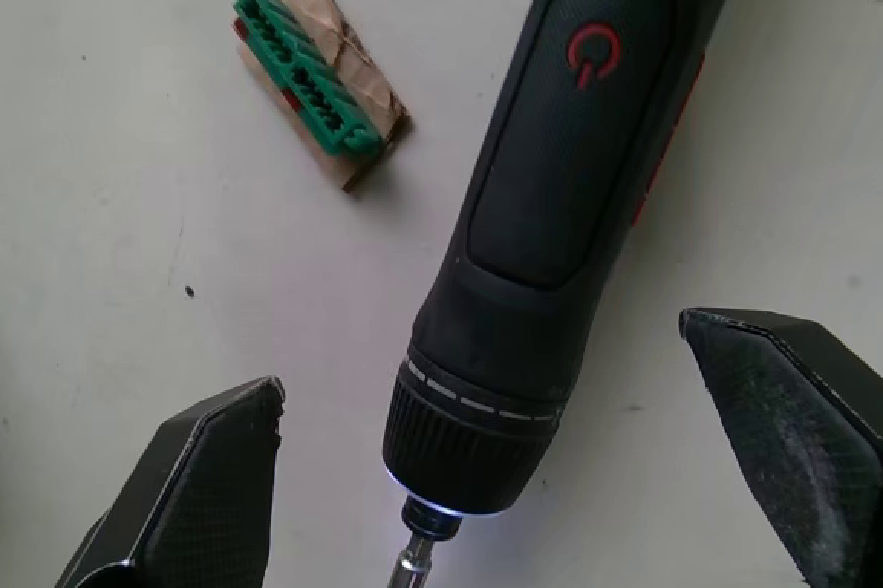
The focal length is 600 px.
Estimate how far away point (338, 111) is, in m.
0.134
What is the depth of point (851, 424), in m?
0.064
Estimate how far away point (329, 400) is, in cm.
16.4
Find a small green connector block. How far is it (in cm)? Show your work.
Location: (268, 26)
Endpoints: (283, 92), (325, 61)
Span in pixels = sqrt((325 - 283)^2 + (92 - 61)^2) = 52 px
True span ≈ 1.2 cm
Distance = focal length * true span / span in pixels = 600 * 1.2 / 52 = 13.8 cm
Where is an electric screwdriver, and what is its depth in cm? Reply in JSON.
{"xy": [608, 60], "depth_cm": 10.0}
